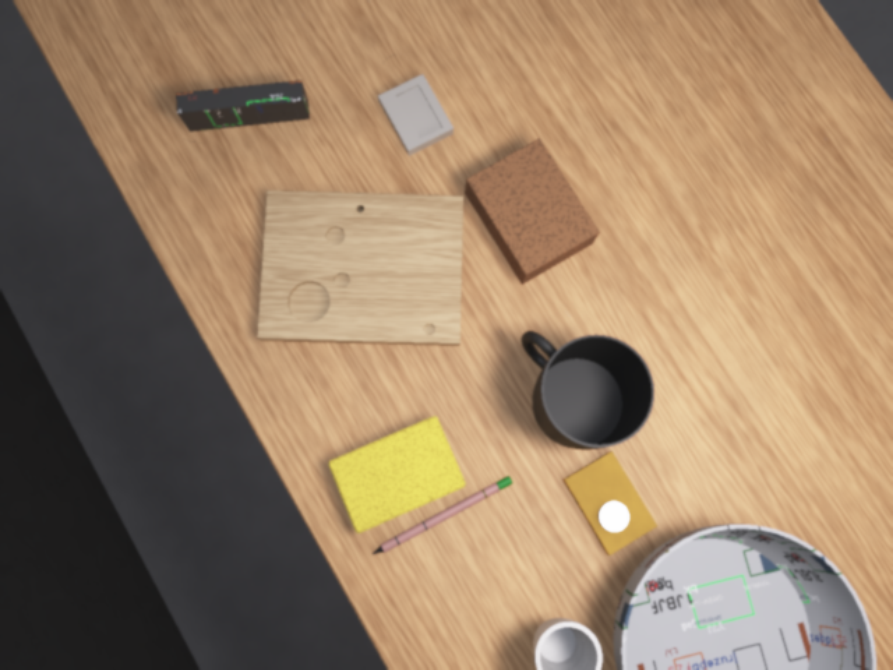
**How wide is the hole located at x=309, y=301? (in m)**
0.040

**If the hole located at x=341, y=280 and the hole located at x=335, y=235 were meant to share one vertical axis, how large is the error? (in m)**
0.045

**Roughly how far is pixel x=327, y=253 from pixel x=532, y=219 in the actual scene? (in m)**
0.198

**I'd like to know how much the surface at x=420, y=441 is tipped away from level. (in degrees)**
0

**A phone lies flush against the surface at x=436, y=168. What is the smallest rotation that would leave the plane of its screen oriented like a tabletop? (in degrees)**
0

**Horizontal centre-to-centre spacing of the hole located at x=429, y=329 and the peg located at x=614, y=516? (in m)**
0.241

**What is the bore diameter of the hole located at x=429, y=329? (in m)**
0.011

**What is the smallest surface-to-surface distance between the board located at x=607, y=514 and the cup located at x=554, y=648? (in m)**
0.068

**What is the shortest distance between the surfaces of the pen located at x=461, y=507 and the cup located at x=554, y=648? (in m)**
0.119

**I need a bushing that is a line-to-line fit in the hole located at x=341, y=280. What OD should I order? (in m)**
0.015

